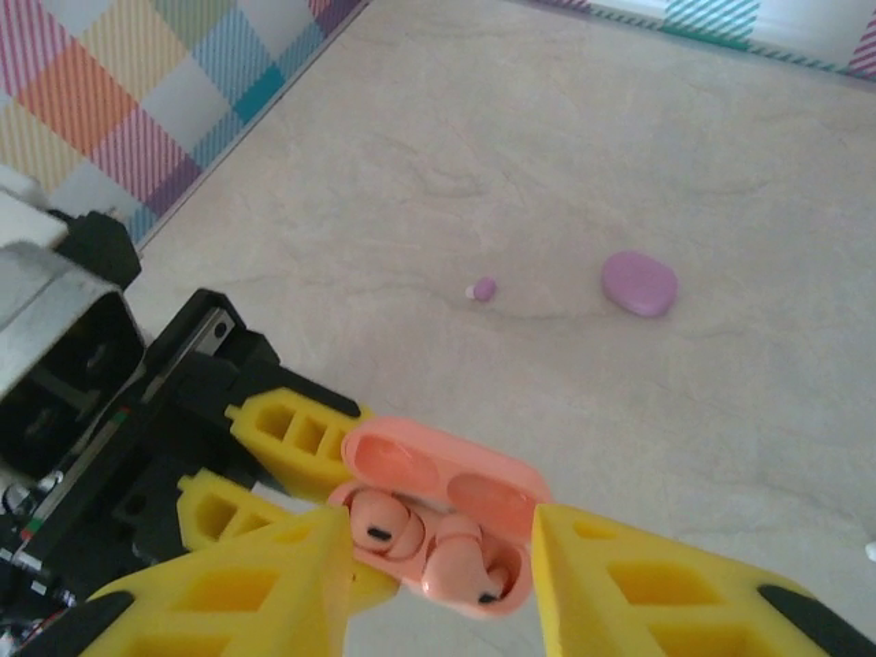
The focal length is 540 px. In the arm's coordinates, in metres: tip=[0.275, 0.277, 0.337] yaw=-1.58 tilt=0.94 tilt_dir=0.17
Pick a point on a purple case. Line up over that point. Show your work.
Purple case: at (639, 284)
Where the gripper would land: (490, 554)
Gap right in the picture ≈ 0.090 m
Gap up in the picture ≈ 0.210 m
Picture right, in the arm's axes = (cos(yaw), sin(yaw)) = (cos(-1.58), sin(-1.58)) = (-0.009, -1.000)
Picture up, in the arm's axes = (-sin(yaw), cos(yaw)) = (1.000, -0.009)
Move = gap right · picture right + gap up · picture up = 0.090 · (-0.009, -1.000) + 0.210 · (1.000, -0.009) = (0.209, -0.092) m
New position = tip + move = (0.275, 0.277) + (0.209, -0.092) = (0.484, 0.185) m
Length of the move = √(0.209² + (-0.092)²) = 0.228 m
Lined up already (within 0.02 m)? 0.228 ≥ 0.02, so no
